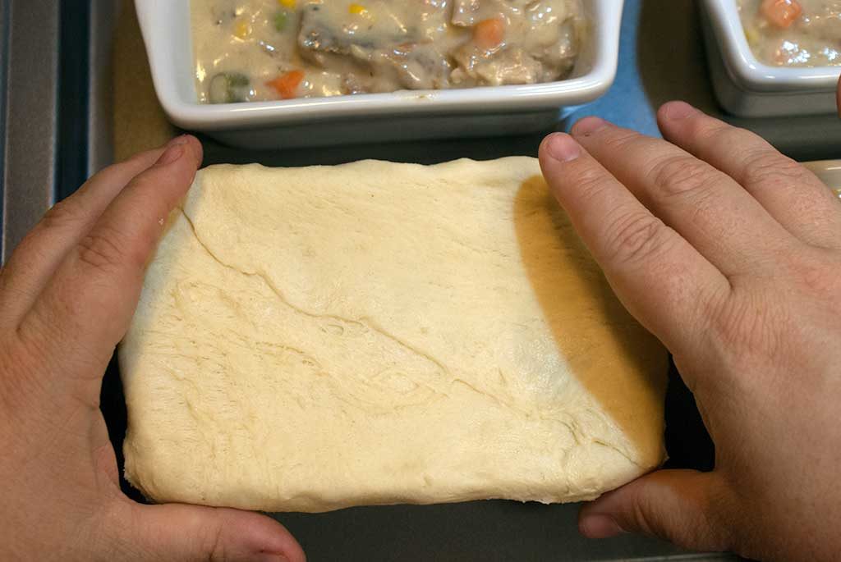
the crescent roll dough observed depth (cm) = 33.7
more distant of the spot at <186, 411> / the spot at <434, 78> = spot at <434, 78>
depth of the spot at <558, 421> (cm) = 33.3
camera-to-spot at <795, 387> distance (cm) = 30.6
